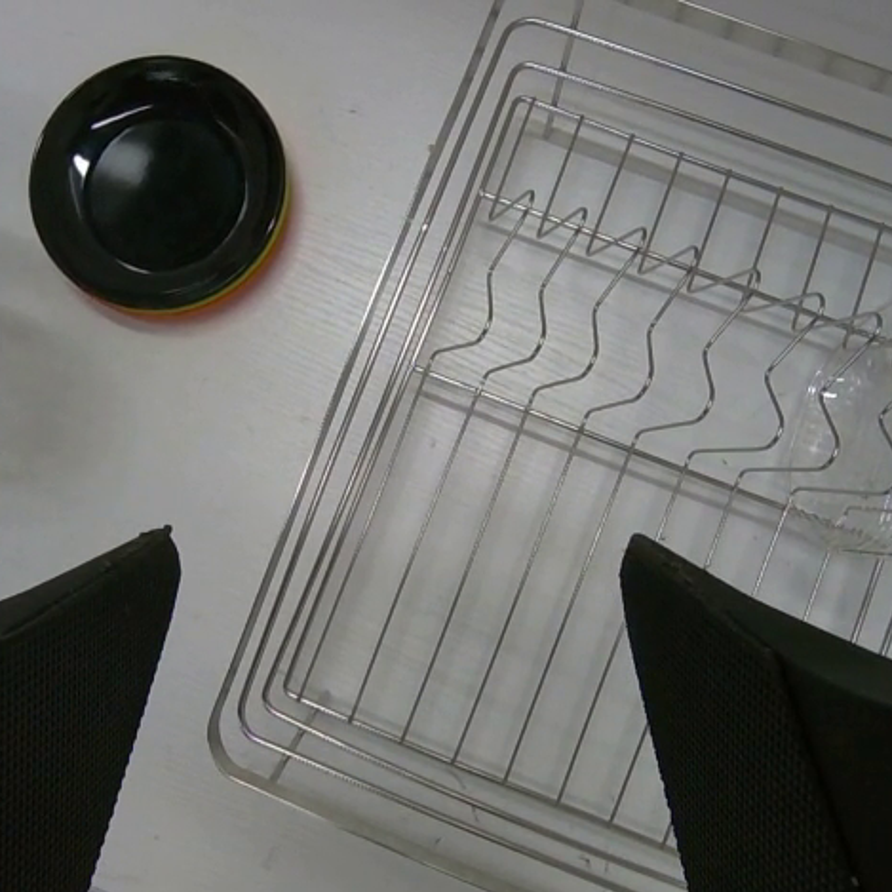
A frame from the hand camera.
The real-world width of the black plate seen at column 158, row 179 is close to 5.9 in.
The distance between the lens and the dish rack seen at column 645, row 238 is 17.4 in.
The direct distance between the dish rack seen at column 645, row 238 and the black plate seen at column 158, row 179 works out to 11.5 in.
